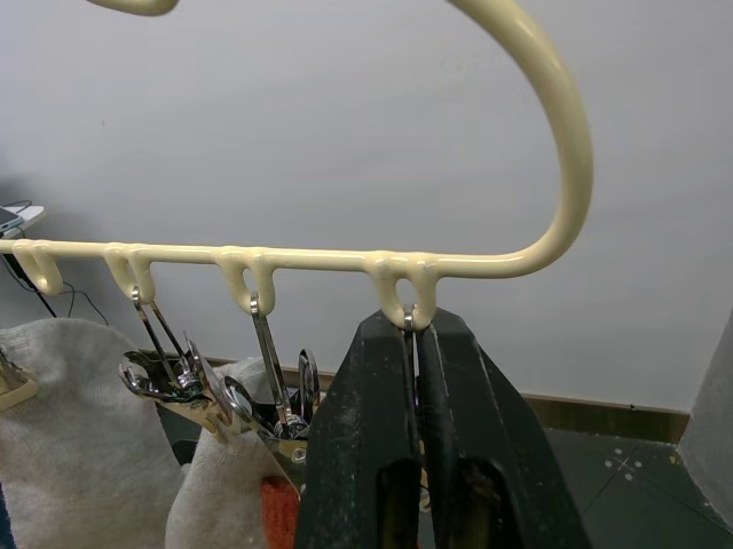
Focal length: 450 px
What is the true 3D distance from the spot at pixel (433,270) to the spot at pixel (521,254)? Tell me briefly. About 1.6 cm apart.
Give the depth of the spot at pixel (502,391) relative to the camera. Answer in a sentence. It's roughly 7.0 cm from the lens.
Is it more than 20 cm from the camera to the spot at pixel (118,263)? no
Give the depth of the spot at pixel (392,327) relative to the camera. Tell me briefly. 8.8 cm or so.
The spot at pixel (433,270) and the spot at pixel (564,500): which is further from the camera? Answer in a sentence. The spot at pixel (433,270) is farther.
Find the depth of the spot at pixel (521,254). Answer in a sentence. The depth is 8.2 cm.
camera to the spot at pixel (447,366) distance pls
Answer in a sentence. The camera is 7.4 cm from the spot at pixel (447,366).
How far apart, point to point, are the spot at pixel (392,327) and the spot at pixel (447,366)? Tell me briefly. Around 1.7 cm, point to point.
